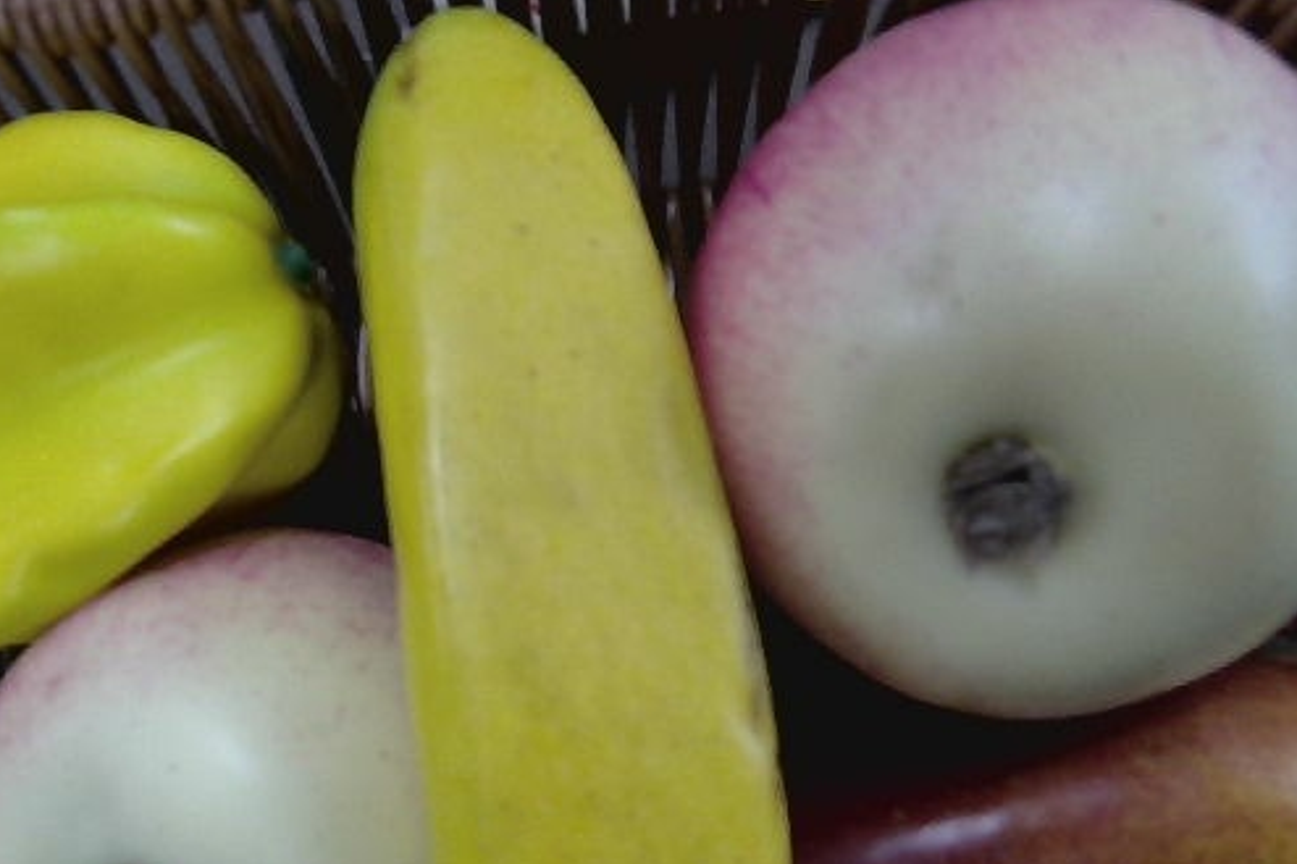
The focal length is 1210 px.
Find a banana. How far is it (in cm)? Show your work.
Location: (581, 644)
Endpoints: (404, 639), (750, 609)
Span in pixels = √((750 − 404)² + (639 − 609)²) = 347 px
Actual span ≈ 3.5 cm
Distance = focal length × actual span ÷ span in pixels = 1210 × 3.5 ÷ 347 = 12.2 cm
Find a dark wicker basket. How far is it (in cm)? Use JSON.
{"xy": [261, 66], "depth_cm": 16.7}
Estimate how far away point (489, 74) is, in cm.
13.4
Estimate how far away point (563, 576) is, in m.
0.117
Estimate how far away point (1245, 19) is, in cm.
14.6
